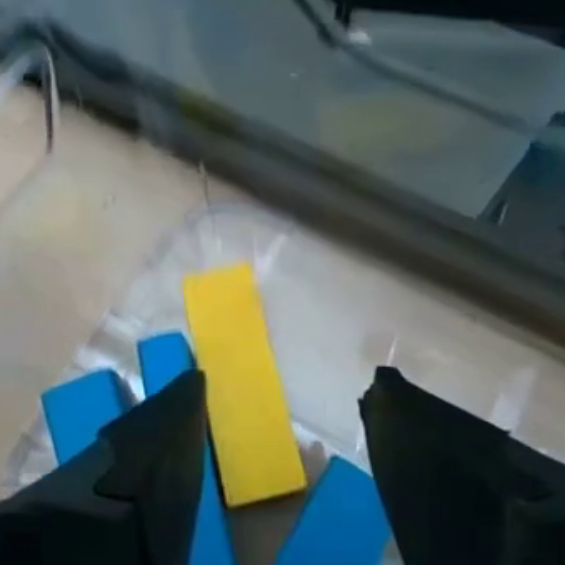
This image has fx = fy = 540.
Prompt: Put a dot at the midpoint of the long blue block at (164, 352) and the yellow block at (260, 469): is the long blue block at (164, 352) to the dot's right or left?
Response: left

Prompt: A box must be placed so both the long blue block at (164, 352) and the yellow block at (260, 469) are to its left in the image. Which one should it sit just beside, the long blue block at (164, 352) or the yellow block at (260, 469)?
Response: the yellow block

